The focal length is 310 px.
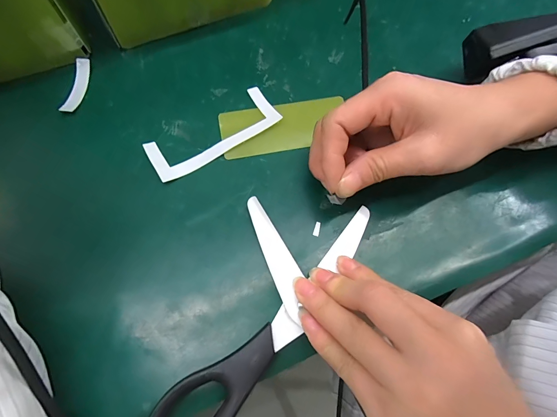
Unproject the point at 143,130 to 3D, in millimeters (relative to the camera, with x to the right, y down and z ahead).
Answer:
(-100, -57, 227)

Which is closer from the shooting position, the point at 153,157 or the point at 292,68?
the point at 153,157

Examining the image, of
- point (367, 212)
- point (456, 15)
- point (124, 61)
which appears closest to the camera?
point (367, 212)

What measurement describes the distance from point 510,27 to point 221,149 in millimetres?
220

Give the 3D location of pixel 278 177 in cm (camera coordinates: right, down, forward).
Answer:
(0.0, -2.2, 21.6)

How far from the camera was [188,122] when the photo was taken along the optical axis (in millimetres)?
231

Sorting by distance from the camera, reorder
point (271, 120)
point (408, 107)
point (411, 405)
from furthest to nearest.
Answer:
point (271, 120) > point (408, 107) > point (411, 405)

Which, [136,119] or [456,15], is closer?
[136,119]

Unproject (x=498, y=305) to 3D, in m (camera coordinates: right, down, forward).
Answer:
(0.204, 0.090, 0.286)

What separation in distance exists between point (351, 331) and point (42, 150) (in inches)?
9.23

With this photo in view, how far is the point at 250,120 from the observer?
231 millimetres

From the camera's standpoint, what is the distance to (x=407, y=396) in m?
0.122

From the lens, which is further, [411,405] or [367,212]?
[367,212]

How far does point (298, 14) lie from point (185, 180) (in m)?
0.179

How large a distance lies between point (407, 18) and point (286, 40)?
11.2 centimetres

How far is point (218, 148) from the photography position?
22.2cm

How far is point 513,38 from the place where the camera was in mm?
210

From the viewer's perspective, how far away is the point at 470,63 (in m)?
0.231

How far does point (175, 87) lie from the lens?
0.241 metres

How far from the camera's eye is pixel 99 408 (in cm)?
16.1

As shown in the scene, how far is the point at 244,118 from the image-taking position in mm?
232

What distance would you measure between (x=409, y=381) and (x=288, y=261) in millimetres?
89

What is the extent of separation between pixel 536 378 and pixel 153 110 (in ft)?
0.936
